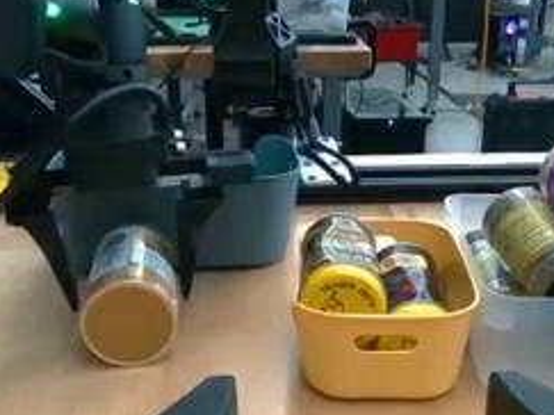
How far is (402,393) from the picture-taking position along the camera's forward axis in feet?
1.356

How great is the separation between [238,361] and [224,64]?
13.21 inches

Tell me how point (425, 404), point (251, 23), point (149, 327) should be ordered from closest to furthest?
point (425, 404)
point (149, 327)
point (251, 23)

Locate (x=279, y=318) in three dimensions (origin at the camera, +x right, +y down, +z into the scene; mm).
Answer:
(2, 79, 517)

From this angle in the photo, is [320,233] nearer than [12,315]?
Yes

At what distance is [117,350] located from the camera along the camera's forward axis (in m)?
0.455

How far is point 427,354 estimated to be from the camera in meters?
0.403

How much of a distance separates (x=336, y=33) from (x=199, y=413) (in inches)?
83.94

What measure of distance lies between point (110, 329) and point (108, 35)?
0.574 feet

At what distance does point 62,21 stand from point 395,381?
0.267 m

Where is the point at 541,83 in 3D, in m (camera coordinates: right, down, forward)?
(1.348, -0.624, 3.826)

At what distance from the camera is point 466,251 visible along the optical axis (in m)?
0.472

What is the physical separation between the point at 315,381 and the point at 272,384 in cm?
2.9

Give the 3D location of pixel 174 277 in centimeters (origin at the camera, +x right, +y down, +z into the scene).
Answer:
(-7.0, 4.9, 50.6)

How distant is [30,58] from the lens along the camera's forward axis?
39.2cm

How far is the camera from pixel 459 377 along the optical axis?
43.7 centimetres

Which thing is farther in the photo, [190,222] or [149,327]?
[190,222]

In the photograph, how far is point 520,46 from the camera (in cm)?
408.3

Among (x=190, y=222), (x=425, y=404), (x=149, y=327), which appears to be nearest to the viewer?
(x=425, y=404)

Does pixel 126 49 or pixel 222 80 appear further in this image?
pixel 222 80

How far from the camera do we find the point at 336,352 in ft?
1.330

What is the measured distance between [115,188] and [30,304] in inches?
6.14

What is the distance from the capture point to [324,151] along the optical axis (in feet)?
2.552
